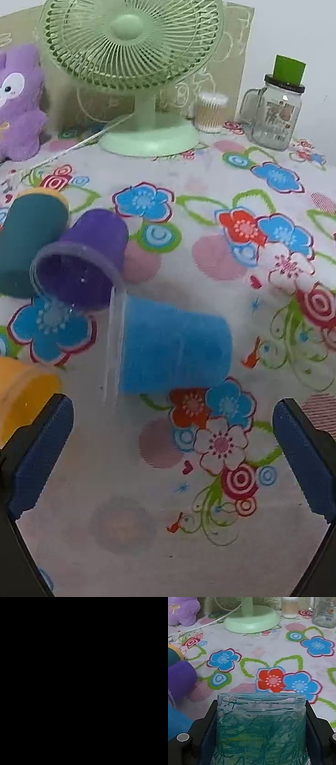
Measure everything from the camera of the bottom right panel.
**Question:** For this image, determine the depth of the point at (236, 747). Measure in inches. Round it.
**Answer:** 3 in

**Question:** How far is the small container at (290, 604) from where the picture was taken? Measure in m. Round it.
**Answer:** 0.48 m

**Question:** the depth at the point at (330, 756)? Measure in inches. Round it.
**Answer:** 3 in

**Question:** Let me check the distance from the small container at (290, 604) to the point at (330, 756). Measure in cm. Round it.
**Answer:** 50 cm

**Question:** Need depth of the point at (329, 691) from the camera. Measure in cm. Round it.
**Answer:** 28 cm

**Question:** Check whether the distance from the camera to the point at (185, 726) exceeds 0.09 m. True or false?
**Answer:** true

